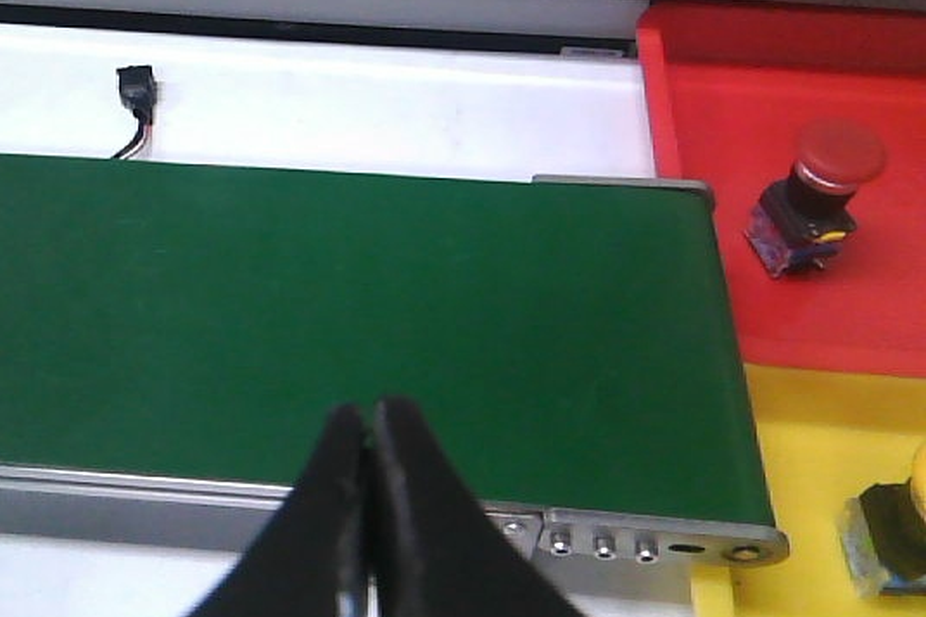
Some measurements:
To back the gripper away from the red button at [843, 152] along the image's horizontal axis, should it move left or right?
A: right
B: left
=> B: left
Relative to the gripper, is the yellow tray at [840, 432] on the right?
A: Yes
B: No
=> A: Yes
Is the red button at [843, 152] down or up from the yellow tray at [840, 432] as it appears in the image?
A: up
B: down
=> A: up
